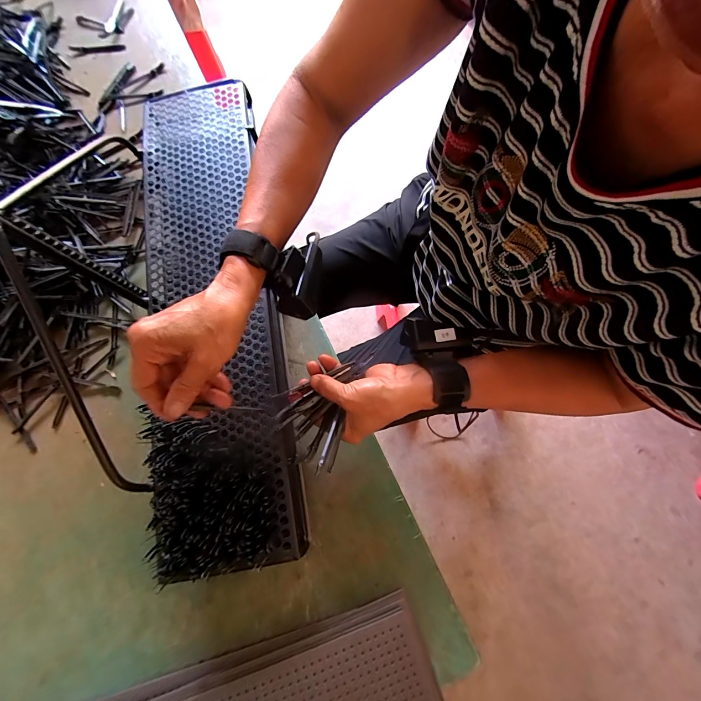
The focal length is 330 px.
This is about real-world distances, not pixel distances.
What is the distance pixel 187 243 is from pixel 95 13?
21.65 inches

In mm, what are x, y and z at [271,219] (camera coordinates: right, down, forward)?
(-70, -115, 287)

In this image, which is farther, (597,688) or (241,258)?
(597,688)

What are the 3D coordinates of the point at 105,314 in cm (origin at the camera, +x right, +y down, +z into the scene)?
(-35.2, -5.2, 47.0)

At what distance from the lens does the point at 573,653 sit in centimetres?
81.6

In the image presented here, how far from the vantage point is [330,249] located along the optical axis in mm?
535

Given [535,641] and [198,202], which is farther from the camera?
[535,641]

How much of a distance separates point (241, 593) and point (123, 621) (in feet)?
0.464

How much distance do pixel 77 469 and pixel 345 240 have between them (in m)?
0.495

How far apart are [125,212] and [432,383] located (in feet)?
1.685

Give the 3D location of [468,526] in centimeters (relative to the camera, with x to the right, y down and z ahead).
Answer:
(34.6, 51.6, 95.8)

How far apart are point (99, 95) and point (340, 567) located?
80.8 cm

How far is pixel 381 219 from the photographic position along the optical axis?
53.4 centimetres

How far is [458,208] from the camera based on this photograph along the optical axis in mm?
313

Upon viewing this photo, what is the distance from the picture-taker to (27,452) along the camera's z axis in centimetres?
42.6

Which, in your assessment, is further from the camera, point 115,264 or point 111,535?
point 115,264

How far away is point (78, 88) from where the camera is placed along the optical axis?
1.799ft

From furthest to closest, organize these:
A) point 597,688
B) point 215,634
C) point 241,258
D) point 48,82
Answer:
point 597,688 → point 48,82 → point 215,634 → point 241,258

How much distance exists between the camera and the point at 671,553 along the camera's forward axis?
883 millimetres

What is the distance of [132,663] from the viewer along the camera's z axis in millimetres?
371

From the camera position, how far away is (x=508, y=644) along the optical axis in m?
0.824

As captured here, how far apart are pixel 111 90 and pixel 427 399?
2.334ft

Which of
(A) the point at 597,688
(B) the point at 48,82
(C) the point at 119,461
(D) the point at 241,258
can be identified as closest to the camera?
(D) the point at 241,258
